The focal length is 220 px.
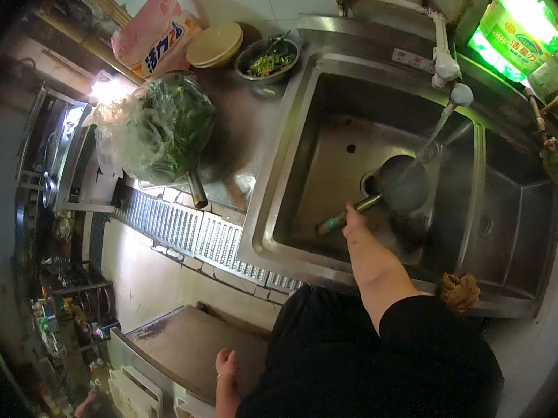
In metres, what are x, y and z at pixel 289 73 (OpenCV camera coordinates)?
(0.027, -0.391, 0.534)

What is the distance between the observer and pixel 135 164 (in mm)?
438

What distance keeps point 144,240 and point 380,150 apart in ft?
5.690

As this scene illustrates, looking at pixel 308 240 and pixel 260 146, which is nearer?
pixel 260 146

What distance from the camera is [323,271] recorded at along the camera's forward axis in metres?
0.478

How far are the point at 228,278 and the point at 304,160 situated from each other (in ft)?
3.134

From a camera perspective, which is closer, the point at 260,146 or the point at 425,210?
the point at 260,146

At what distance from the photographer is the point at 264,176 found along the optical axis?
52.6 cm

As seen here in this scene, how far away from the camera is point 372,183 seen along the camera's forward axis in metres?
0.699

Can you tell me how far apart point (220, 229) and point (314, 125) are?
37.48 inches

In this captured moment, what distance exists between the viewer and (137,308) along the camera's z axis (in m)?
1.445

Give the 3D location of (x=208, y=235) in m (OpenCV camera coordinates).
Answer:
(-0.477, 0.177, 1.406)

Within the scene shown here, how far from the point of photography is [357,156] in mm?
727

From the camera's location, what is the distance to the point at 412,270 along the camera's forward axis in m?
0.625

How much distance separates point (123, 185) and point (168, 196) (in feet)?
1.893

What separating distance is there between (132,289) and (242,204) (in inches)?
66.34

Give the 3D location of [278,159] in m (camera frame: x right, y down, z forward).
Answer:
(-0.002, -0.124, 0.525)

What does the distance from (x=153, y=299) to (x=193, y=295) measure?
402mm

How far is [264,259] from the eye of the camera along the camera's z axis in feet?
1.692

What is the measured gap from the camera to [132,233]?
155.2 cm
